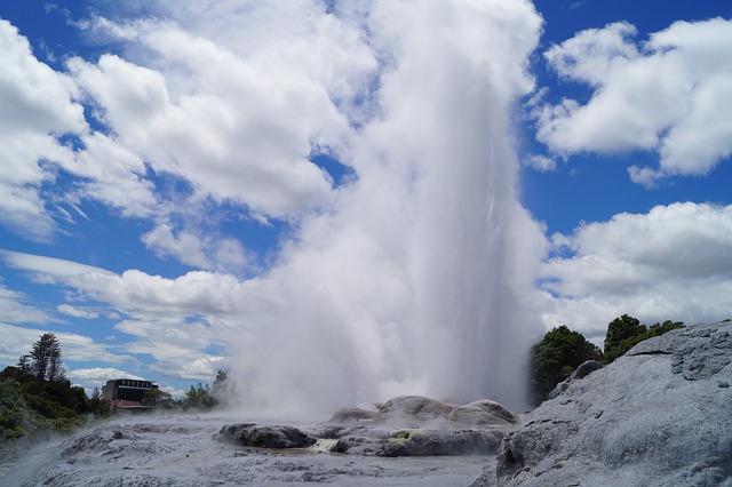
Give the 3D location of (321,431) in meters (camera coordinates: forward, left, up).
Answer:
(21.88, 1.61, -6.90)

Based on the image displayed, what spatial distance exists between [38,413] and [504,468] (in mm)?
34064

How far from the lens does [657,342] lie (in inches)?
281

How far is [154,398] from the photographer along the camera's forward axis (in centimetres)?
7331

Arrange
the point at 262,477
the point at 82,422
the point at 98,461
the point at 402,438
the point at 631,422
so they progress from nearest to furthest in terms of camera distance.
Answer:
the point at 631,422 → the point at 262,477 → the point at 98,461 → the point at 402,438 → the point at 82,422

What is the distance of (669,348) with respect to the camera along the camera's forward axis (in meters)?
6.77

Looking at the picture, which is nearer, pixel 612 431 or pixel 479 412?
pixel 612 431

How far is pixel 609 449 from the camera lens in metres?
5.80

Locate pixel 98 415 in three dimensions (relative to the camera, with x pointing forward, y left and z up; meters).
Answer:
(46.16, 20.67, -13.32)

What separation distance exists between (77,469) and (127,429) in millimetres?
9201

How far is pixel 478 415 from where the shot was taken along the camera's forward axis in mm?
26781

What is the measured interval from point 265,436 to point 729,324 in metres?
15.3

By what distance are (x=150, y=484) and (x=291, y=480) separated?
106 inches

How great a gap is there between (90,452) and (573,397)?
13157mm

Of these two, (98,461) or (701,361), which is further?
(98,461)

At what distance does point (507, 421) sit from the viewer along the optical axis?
27641 mm

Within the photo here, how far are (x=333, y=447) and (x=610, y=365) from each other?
1309cm

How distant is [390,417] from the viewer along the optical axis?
94.4 feet

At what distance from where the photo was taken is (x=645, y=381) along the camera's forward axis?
252 inches

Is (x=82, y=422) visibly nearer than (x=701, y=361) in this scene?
No

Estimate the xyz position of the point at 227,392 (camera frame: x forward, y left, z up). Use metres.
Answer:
(59.28, 13.81, -14.83)

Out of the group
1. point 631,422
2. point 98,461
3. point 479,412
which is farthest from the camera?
point 479,412

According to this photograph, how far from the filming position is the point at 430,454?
17547 mm
